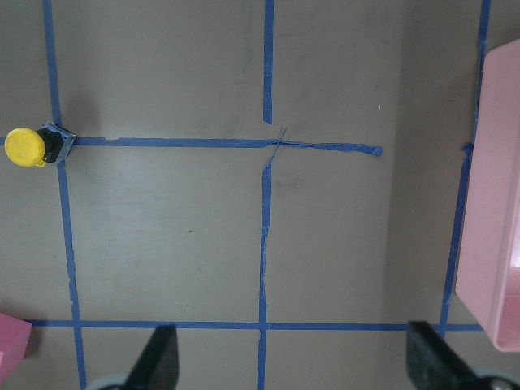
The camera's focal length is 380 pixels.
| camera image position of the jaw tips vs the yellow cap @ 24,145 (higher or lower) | lower |
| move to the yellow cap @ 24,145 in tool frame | 244 mm to the left, then 85 mm up, then 213 mm forward |
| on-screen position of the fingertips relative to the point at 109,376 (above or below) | above |
